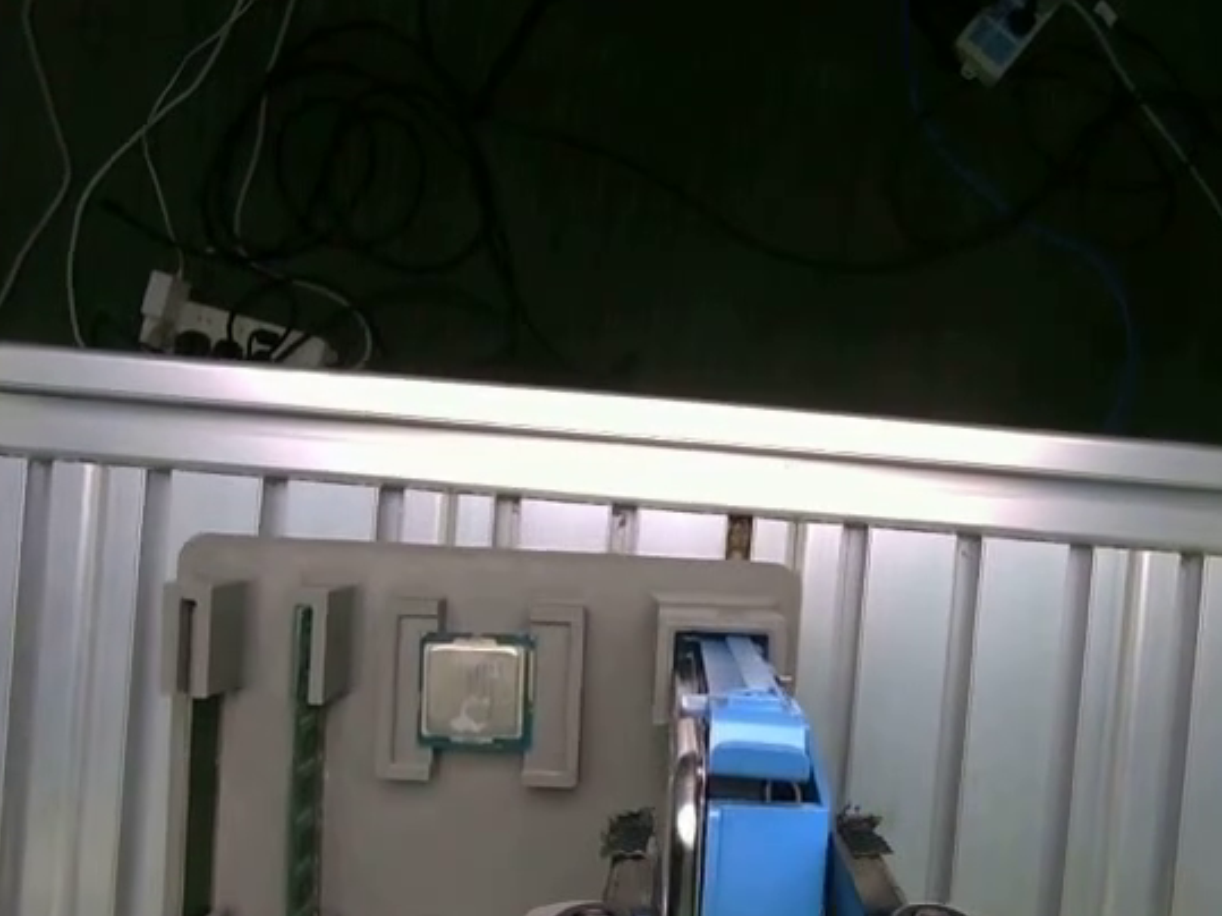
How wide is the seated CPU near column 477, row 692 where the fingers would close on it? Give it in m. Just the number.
0.036
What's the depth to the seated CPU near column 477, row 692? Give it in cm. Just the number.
28.8
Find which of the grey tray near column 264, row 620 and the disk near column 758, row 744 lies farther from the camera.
grey tray
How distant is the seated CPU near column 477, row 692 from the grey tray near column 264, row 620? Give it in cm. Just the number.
7.7
